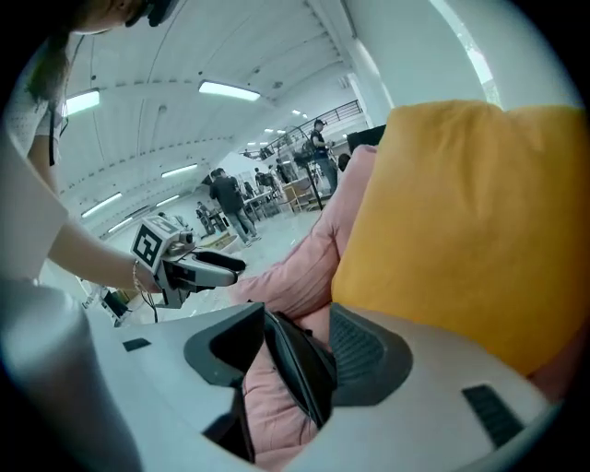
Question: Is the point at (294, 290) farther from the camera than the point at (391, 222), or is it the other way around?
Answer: the point at (294, 290)

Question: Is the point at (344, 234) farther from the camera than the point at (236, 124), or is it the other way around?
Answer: the point at (236, 124)

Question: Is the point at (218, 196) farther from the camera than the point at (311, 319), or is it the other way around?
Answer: the point at (218, 196)

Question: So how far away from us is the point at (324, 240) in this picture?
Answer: 44.6 cm

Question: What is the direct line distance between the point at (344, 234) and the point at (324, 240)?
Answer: 6.5 cm

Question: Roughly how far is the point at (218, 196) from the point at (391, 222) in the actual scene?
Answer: 295.6 cm

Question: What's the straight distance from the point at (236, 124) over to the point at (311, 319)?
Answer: 455.9 cm

